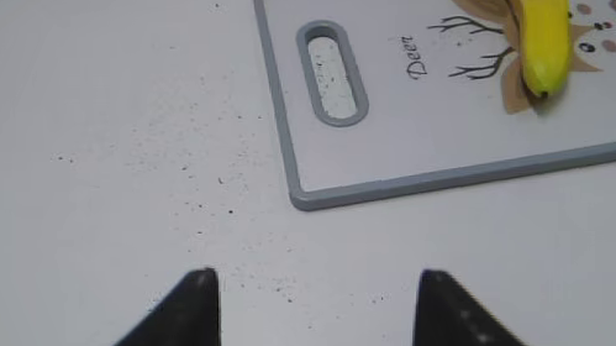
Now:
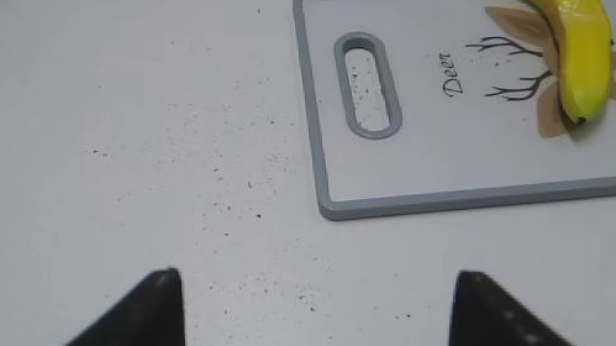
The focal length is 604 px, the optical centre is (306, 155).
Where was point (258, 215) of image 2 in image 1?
[230, 211]
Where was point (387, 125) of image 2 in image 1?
[354, 112]
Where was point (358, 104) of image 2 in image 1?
[324, 93]
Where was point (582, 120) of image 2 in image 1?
[544, 94]
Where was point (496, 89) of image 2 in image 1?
[460, 69]
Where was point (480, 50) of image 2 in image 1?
[442, 30]
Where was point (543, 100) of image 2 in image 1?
[506, 77]
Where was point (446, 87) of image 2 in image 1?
[410, 69]
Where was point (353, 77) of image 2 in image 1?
[318, 66]
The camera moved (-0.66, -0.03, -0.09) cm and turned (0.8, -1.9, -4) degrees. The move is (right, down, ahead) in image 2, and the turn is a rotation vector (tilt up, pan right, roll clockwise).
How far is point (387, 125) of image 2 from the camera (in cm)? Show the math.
Match in image 1: (354, 112)
Lens distortion: small
Corrected for the turn = (354, 112) rotated by (-0.8, 1.9, 4) degrees = (377, 124)
Parallax in x = 377 - 387 = -10 px
Pixels from centre = 377 - 306 = 71 px
Depth = (focal length * move right - pixels from centre * move ahead) / parallax = (604 * (-0.66) - 71 * (-0.09)) / (-10) = (-398.64 - (-6.39)) / (-10) = -392.25 / (-10) = 39.2 cm
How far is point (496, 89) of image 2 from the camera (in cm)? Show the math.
Match in image 1: (460, 69)
Lens distortion: small
Corrected for the turn = (460, 69) rotated by (-0.8, 1.9, 4) degrees = (487, 89)
Parallax in x = 487 - 496 = -9 px, too small to triangulate
Depth by eye: about 41.0 cm
